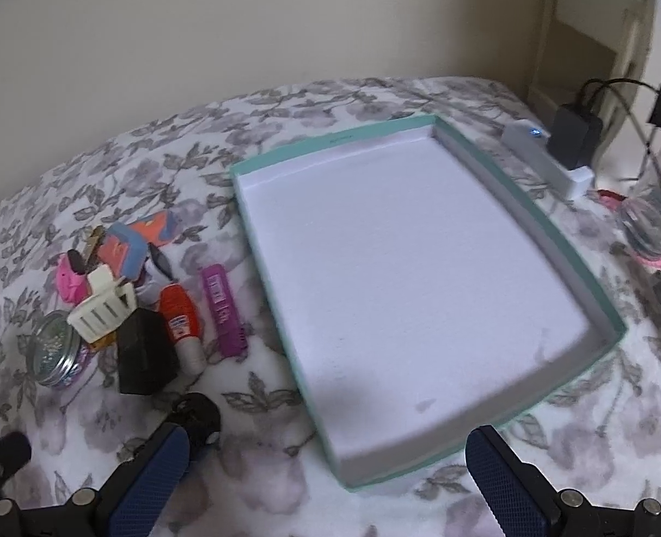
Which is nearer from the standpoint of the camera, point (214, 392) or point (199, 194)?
point (214, 392)

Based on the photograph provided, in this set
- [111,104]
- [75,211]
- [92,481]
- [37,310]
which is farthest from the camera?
[111,104]

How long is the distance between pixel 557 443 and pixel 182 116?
0.618 metres

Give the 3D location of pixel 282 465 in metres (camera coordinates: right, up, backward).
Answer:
(-0.029, -0.117, -0.174)

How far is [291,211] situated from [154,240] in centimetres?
13.0

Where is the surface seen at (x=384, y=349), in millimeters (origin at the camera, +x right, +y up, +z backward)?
(35, -52, -212)

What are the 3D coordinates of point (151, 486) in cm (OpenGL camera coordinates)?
(-5.0, -5.7, -6.7)

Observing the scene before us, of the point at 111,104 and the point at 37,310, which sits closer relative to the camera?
the point at 37,310

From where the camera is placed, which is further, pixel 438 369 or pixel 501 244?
pixel 501 244

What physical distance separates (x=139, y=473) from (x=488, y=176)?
34.0 cm

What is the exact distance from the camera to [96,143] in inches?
19.62

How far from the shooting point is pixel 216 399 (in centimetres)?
20.3

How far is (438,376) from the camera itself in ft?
0.645

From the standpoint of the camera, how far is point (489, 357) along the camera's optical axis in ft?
0.657

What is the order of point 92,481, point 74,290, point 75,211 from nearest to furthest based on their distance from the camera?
point 92,481
point 74,290
point 75,211

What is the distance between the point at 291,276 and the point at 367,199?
0.332 ft

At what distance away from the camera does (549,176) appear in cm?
30.5

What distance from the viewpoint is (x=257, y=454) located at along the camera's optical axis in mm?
179

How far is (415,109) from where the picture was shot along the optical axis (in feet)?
1.324

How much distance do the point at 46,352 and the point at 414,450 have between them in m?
0.309

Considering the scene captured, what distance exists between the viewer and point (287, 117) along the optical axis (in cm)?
41.0

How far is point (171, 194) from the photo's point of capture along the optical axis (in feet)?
1.124

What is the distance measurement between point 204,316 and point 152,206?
17.7 centimetres
